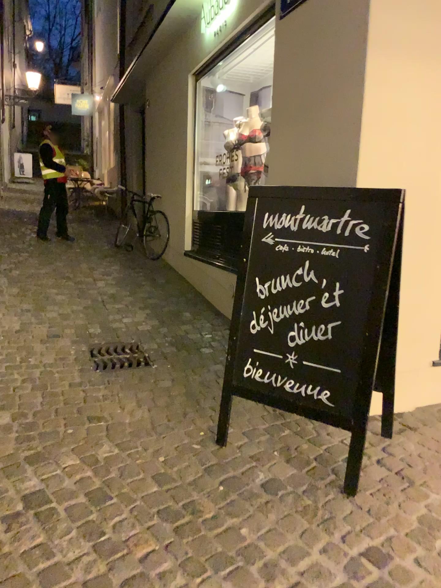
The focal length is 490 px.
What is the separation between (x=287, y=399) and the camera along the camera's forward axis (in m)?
2.13

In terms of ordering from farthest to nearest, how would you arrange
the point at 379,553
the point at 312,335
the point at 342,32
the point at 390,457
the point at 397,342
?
the point at 397,342, the point at 342,32, the point at 390,457, the point at 312,335, the point at 379,553

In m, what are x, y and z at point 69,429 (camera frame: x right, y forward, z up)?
(-0.73, 2.37, -0.69)

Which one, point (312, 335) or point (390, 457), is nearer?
point (312, 335)

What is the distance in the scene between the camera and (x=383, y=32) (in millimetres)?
2375

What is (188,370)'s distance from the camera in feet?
10.3

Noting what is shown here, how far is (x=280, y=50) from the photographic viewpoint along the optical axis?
3059mm

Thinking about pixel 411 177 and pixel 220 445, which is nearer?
pixel 220 445

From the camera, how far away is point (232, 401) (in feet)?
8.83

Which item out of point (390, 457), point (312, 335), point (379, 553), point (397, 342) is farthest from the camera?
point (397, 342)

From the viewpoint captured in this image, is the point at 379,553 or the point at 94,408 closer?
the point at 379,553

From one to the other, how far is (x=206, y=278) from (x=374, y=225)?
8.89ft

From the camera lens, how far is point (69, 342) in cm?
350

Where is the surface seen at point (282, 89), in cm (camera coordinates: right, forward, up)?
(40, 311, 126)

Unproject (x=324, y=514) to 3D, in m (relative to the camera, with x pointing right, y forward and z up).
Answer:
(0.40, 1.86, -0.87)

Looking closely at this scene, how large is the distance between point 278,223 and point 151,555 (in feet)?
4.62

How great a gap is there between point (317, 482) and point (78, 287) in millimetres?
3469

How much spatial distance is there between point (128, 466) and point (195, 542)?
52cm

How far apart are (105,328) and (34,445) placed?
1.68 meters

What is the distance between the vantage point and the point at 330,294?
81.1 inches

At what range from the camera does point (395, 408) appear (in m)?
2.76

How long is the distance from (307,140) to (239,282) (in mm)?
1147

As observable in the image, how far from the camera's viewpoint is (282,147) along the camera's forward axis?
3.11m
